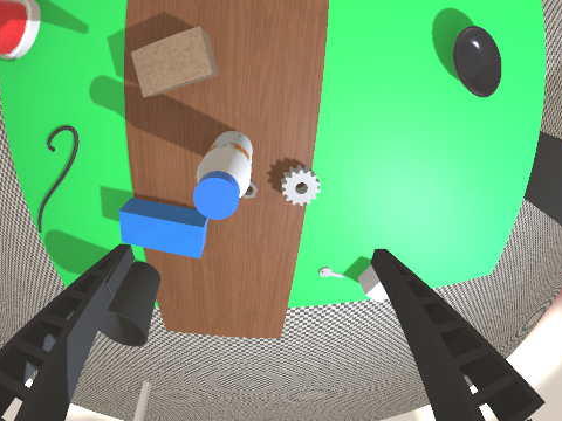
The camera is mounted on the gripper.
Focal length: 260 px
offset to the key, gripper frame - right by 11 centimeters; down by 19 centimeters; forward by 20 centimeters
approach-axis distance from the fingertips to the block seen at (163,227) - 17 centimeters
fingertips to the gear along approach axis - 19 centimeters
jaw tips to the cup forward along the approach axis - 11 centimeters
Image vertical correction to aim the gripper at the point at (88,71) - up
three-part gripper move to the box seen at (175,62) - left by 7 centimeters; up by 8 centimeters; forward by 16 centimeters
